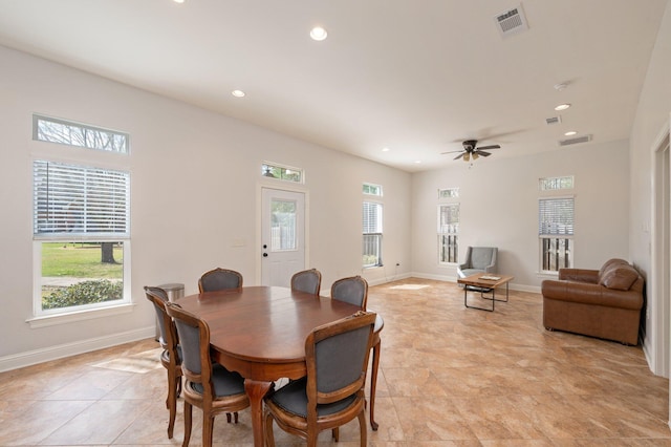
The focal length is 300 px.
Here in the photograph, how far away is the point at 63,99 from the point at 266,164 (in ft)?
8.25

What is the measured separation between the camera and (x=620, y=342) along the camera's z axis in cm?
347

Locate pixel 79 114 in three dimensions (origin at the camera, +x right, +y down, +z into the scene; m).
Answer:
(-2.72, -1.15, 3.16)

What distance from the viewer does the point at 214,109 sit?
13.6 ft

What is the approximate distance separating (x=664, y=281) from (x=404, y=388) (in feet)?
8.32

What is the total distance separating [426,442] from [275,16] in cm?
320

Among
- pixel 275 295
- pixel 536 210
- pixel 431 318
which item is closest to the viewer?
pixel 275 295

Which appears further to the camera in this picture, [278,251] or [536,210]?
[536,210]

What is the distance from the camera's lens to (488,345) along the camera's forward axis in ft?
11.4

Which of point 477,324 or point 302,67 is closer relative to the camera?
point 302,67

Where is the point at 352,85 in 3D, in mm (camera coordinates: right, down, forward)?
(197, -1571, 3395)

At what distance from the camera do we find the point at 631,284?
335cm

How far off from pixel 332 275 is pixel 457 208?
375cm

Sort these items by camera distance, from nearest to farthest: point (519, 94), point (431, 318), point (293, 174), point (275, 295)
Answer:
1. point (275, 295)
2. point (519, 94)
3. point (431, 318)
4. point (293, 174)

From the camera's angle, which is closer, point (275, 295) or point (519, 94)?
point (275, 295)

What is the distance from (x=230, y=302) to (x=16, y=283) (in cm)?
224

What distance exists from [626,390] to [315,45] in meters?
3.96

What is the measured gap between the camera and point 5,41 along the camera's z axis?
2.67 m

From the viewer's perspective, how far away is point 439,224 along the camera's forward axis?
7.83 meters

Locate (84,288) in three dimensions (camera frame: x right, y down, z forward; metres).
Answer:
(-2.79, 0.72, 3.31)

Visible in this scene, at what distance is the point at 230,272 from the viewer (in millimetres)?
3107

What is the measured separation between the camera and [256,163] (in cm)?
474

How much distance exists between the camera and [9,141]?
2.79 metres
